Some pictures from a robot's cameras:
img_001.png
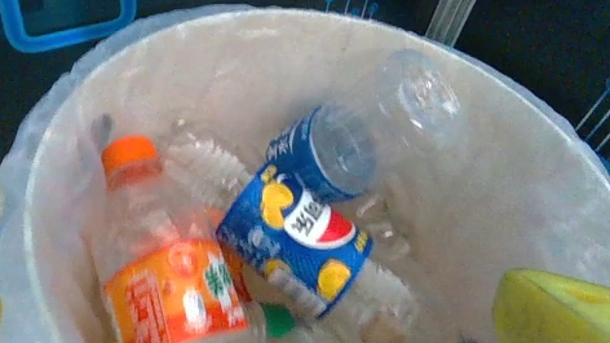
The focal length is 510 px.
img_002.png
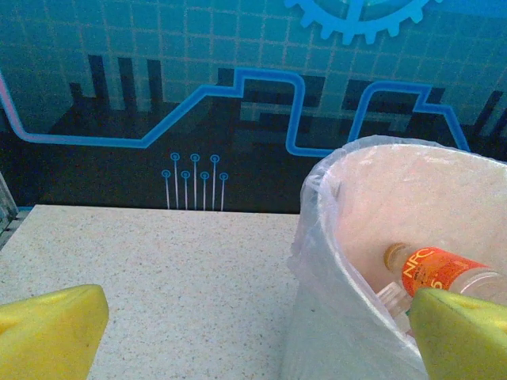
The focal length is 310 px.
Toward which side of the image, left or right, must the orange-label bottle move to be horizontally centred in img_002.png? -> left
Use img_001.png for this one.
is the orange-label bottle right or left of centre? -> left
